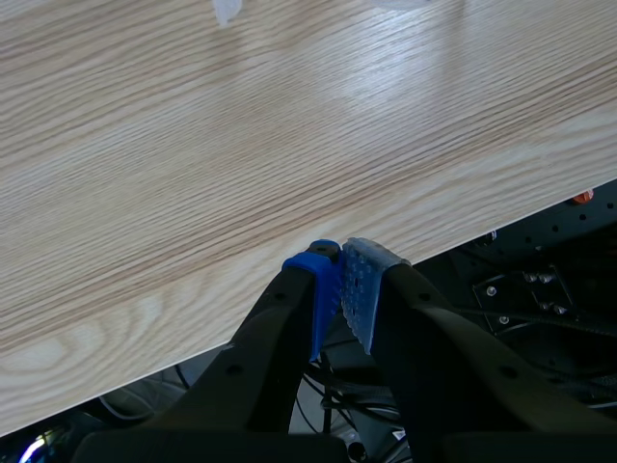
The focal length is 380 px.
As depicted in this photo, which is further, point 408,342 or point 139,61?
point 139,61

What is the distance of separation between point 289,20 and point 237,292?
0.138m

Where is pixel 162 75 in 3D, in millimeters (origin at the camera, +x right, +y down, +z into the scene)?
(-76, -83, 191)

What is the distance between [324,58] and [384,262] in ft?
0.434

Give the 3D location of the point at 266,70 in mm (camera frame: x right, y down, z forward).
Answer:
(-22, -84, 188)

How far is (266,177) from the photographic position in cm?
18.3

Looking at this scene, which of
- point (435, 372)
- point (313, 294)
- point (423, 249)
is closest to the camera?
point (435, 372)

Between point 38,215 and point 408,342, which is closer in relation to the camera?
point 408,342

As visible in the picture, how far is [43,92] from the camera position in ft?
0.637

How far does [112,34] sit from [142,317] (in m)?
0.147

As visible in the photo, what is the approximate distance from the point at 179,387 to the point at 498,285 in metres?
0.776

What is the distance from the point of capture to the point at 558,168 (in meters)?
0.175

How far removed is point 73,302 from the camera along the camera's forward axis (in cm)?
18.2

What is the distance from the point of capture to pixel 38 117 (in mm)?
193

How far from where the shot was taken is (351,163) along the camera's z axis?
0.181 m

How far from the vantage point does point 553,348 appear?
1.220ft

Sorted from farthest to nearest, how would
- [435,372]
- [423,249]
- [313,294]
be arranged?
[423,249]
[313,294]
[435,372]

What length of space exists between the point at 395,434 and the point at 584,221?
292 mm

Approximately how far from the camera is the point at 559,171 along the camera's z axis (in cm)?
17.5

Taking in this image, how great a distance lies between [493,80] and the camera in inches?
7.13

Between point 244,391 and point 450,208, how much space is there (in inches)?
5.61

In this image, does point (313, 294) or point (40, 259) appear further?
point (40, 259)

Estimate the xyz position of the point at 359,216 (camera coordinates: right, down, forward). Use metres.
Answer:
(0.022, -0.010, 0.179)
